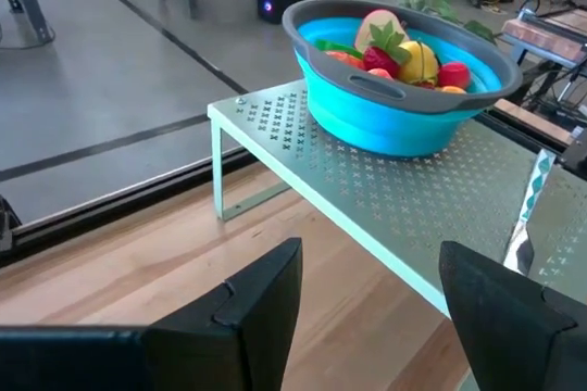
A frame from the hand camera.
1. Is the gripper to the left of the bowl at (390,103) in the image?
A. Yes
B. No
A.
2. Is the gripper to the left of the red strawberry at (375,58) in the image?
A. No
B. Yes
B.
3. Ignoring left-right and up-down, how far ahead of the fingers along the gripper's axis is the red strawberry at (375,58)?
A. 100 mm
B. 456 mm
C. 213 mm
C.
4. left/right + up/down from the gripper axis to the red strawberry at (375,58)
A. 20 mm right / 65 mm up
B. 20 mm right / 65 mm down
A.
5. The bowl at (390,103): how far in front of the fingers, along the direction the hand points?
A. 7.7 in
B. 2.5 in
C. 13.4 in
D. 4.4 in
D.
